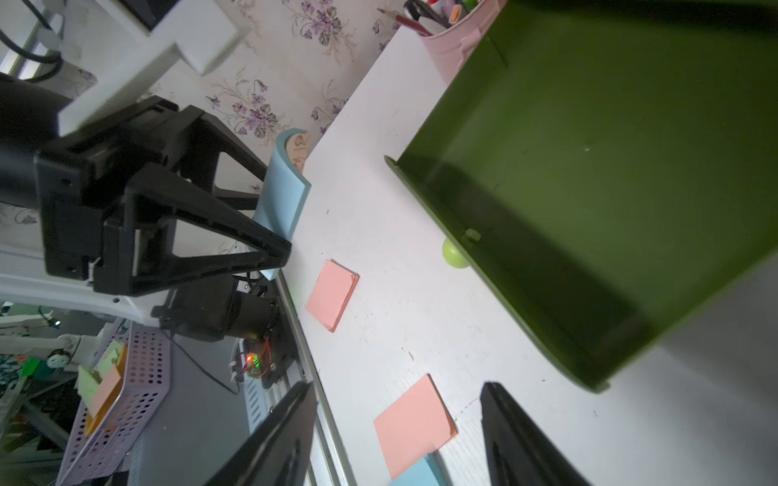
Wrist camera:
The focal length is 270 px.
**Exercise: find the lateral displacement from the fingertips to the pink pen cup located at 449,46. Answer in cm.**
Right: 5.4 centimeters

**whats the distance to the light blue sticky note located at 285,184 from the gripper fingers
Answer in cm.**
~11.9 centimeters

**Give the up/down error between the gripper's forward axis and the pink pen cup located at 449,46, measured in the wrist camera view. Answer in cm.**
Up: 12.8 centimeters

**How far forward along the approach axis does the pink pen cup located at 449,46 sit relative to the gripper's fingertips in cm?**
~25.5 centimeters

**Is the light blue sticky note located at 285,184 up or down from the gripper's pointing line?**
Up

